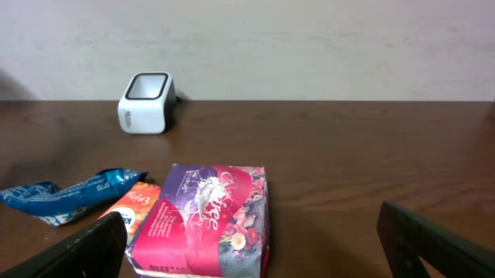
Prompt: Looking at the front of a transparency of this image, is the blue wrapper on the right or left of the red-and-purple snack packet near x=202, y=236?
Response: left

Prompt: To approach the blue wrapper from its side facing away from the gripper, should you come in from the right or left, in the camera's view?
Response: left

